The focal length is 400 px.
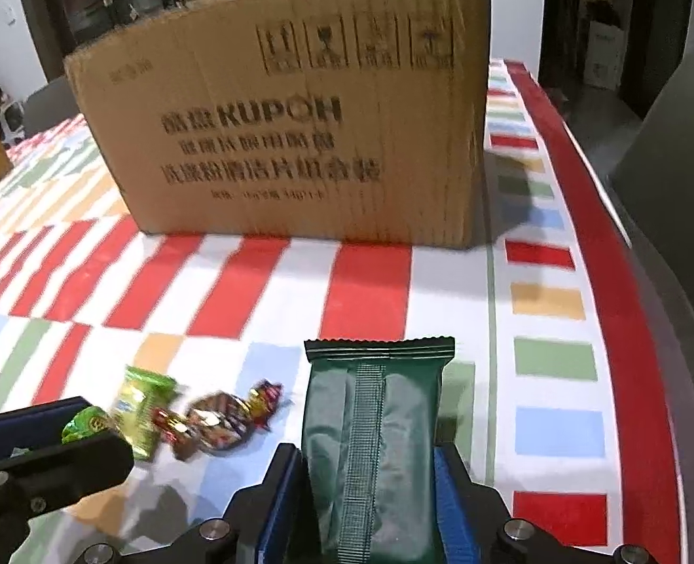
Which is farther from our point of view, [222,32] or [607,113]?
[607,113]

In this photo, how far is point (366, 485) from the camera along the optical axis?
107 millimetres

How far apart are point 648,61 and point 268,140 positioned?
322.4 centimetres

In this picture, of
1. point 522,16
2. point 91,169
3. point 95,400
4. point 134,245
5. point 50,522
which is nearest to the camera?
point 50,522

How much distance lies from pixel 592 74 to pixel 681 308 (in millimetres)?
3097

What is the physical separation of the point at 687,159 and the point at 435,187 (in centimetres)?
56.9

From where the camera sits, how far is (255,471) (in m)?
0.147

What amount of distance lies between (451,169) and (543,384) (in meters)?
0.106

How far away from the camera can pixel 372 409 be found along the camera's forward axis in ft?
0.398

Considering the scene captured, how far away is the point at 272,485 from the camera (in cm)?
9.0

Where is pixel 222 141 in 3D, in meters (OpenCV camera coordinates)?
(-0.066, -0.076, 0.200)

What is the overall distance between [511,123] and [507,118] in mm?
13

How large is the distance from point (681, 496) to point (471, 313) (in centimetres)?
13.5

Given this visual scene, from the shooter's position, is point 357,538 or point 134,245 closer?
point 357,538

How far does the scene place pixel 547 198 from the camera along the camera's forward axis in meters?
0.253

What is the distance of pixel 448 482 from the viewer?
9.0 cm

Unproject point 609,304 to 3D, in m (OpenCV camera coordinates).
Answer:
(0.139, 0.007, 0.183)

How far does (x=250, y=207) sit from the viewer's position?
0.764 feet

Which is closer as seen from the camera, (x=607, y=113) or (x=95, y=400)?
(x=95, y=400)

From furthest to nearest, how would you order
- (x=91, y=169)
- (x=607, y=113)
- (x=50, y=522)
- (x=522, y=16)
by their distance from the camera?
(x=607, y=113), (x=522, y=16), (x=91, y=169), (x=50, y=522)

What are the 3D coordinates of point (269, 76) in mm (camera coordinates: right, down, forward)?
(-36, -95, 166)

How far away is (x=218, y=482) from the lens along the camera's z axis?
0.475 ft

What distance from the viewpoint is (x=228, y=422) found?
149 mm
